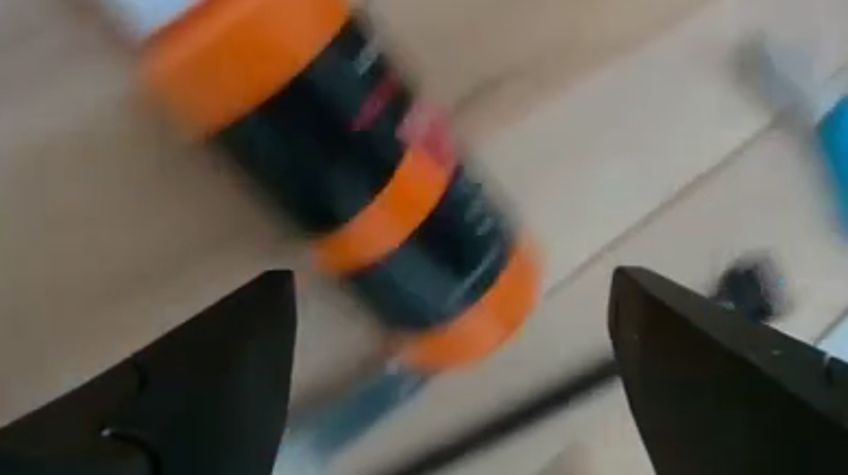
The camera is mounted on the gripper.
Input: Which way must you shift to be aligned with the bottle seen at (275, 79): left or right? Tell me briefly.
Output: Going by the photo, left.
Input: Is the bottle seen at (275, 79) higher or lower than the gripper's aim point in the wrist camera, and by what distance? Give it in centimetres. Answer in a sentence.
Output: Nudge it 3.5 centimeters up.
Input: distance camera the bottle seen at (275, 79)
Give it in centimetres. Tell me briefly.
Output: Roughly 10.1 centimeters.
